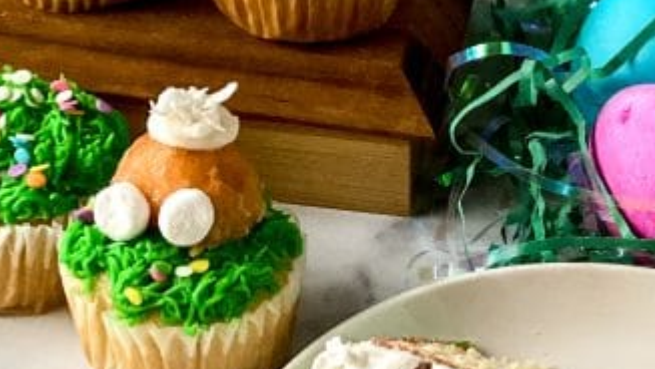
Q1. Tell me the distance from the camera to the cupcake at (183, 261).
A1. 990 mm.

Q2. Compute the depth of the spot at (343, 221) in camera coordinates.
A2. 1085 mm.

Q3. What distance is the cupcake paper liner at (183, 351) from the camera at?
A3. 993 mm.

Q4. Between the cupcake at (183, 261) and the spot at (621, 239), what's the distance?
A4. 125 mm.

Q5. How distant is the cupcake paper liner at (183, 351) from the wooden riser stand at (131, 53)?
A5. 119 mm.

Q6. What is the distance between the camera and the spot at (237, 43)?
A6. 1084 mm.

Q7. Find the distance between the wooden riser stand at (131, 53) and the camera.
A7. 1085 mm.

